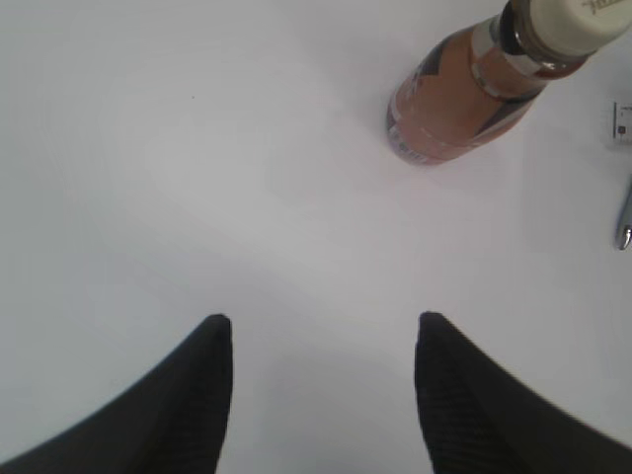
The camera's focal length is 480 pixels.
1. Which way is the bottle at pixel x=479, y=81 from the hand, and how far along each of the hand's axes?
6.6cm to the right; 5.4cm up; 11.3cm forward
